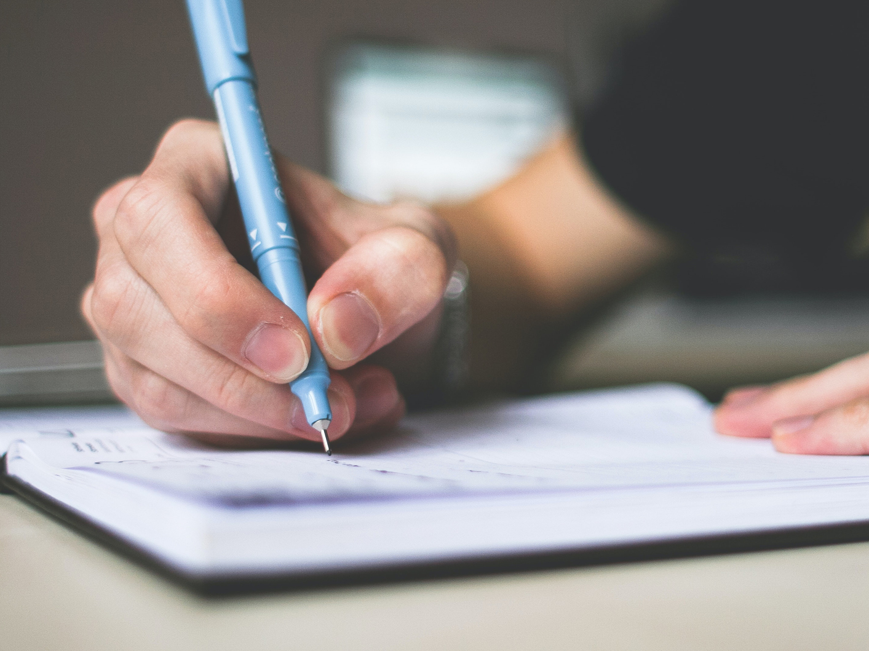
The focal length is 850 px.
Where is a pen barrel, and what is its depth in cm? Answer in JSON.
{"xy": [267, 222], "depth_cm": 19.3}
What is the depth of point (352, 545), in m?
0.13
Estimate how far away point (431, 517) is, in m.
0.13
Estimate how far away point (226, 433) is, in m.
0.20
